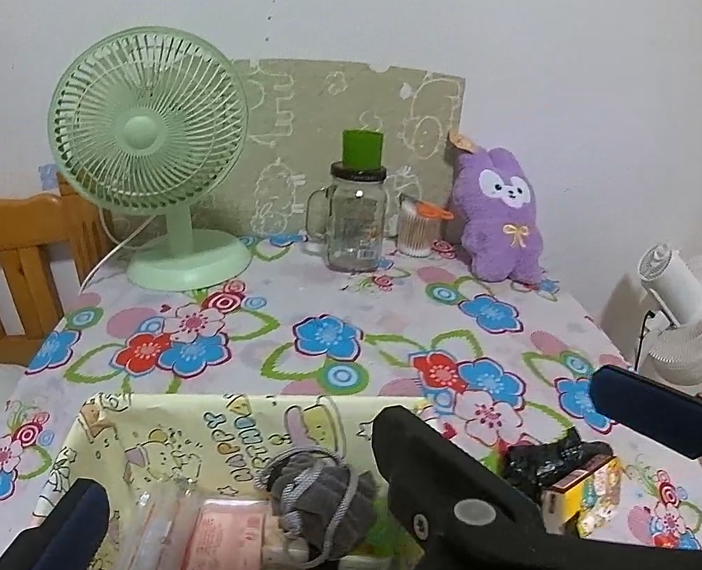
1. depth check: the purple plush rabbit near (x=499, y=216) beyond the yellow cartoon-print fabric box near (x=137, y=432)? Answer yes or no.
Yes
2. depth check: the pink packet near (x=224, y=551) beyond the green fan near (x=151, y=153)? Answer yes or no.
No
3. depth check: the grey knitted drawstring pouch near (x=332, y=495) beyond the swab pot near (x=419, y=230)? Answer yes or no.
No
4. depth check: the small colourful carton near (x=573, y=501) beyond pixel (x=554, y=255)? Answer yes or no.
No
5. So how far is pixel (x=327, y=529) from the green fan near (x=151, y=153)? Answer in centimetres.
About 37.3 centimetres
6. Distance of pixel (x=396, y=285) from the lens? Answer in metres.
About 0.559 metres
